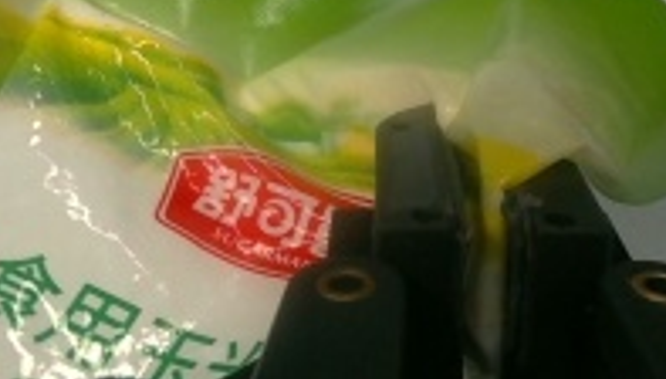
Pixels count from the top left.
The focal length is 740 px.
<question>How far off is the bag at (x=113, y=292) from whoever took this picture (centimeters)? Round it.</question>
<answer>It's roughly 9cm from the lens.</answer>
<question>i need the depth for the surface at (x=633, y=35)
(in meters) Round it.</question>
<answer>It's roughly 0.09m from the lens.</answer>
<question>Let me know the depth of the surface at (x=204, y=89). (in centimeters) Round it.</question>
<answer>Looks like 11cm.</answer>
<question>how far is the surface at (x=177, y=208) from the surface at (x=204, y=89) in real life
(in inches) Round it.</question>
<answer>Close to 1in.</answer>
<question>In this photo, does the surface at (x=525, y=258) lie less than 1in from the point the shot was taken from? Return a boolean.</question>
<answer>False</answer>
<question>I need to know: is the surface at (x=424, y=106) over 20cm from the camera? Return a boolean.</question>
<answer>False</answer>
